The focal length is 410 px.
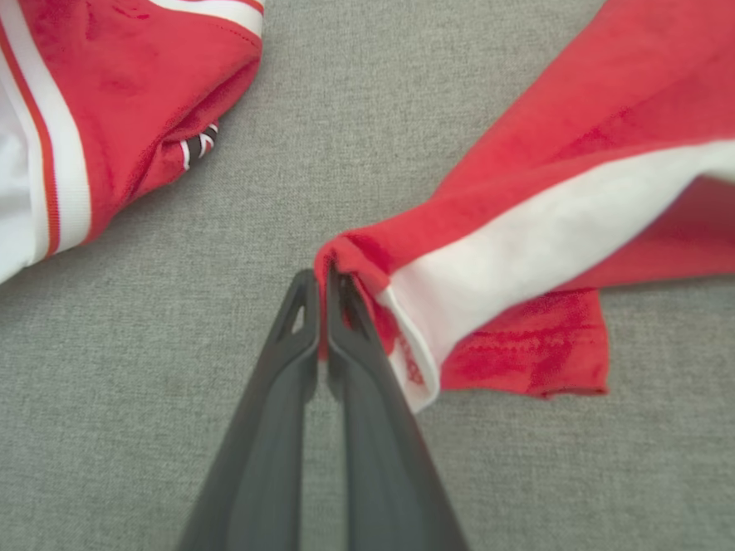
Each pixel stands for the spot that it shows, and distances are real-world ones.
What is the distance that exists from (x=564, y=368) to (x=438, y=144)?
0.09 metres

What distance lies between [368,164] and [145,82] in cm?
9.3

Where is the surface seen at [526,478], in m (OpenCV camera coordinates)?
(0.045, 0.058, 0.124)

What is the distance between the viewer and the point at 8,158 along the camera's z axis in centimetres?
12.2

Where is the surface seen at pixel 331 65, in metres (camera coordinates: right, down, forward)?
(-0.016, -0.095, 0.178)

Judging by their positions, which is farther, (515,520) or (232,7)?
(232,7)

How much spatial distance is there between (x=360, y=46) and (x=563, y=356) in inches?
5.95

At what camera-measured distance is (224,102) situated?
0.16m

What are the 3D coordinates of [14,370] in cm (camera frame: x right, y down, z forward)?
(-14.4, 4.0, 14.6)

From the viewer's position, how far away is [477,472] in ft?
0.41

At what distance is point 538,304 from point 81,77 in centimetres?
18.6

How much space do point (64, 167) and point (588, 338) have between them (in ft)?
0.59

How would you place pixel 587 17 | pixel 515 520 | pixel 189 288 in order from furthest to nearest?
pixel 587 17
pixel 189 288
pixel 515 520

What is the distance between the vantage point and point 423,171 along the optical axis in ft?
0.51

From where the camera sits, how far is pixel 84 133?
0.13 metres

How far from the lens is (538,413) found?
5.05 inches

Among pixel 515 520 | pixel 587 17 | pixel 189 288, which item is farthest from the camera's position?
pixel 587 17

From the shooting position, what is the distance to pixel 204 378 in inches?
5.46

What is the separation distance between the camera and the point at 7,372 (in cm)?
14.6

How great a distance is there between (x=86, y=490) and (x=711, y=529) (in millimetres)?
191

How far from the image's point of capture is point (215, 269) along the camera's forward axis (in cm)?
15.1

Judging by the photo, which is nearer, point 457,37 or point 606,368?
point 606,368

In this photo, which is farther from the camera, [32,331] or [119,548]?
[32,331]
